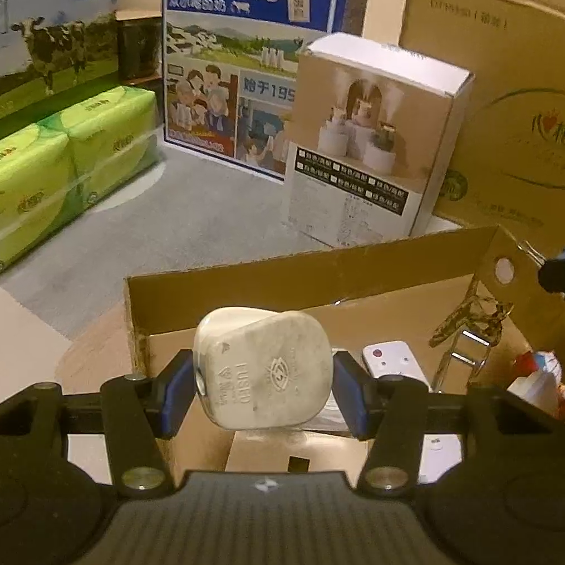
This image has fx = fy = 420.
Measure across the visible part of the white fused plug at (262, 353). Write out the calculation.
True size ≈ 4.4 cm
Edges: (262, 309), (262, 430)
Apparent size = 430 - 309 = 121 px
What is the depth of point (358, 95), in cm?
30.5
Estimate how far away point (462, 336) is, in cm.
33.0
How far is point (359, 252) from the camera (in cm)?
31.2
